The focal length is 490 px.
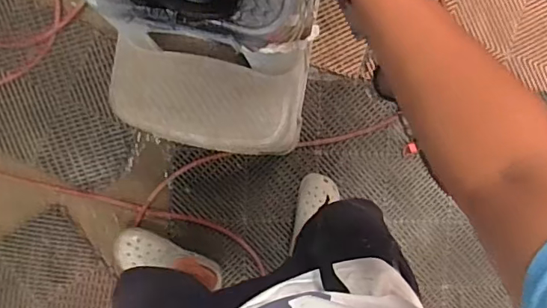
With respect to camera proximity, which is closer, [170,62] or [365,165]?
[170,62]

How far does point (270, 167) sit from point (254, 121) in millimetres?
349

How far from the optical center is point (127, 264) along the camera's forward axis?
133.1 cm

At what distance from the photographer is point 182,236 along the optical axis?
4.699ft

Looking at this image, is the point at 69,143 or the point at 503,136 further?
the point at 69,143

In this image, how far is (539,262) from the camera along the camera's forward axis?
25.5 centimetres

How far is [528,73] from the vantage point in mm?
1368

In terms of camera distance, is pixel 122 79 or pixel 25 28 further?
pixel 25 28

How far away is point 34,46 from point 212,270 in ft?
2.429

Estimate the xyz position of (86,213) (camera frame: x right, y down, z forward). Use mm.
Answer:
(-507, 163, 1458)

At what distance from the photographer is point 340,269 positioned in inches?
22.29

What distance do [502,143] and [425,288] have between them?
1219mm

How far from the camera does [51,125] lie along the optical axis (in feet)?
4.569

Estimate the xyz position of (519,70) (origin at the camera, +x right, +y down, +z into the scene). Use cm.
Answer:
(72.4, -24.7, 135.6)

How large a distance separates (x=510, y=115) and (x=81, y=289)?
136.0 centimetres

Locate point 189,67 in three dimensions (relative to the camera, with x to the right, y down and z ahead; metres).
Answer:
(-0.169, -0.180, 1.062)

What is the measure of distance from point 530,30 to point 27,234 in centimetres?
151.2

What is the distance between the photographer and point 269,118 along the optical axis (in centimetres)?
107.3

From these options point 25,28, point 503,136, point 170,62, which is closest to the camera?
point 503,136

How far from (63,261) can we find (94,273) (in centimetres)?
8.6

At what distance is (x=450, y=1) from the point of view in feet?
4.401

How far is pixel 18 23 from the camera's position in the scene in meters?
1.359

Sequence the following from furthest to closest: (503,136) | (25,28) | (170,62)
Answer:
(25,28) → (170,62) → (503,136)
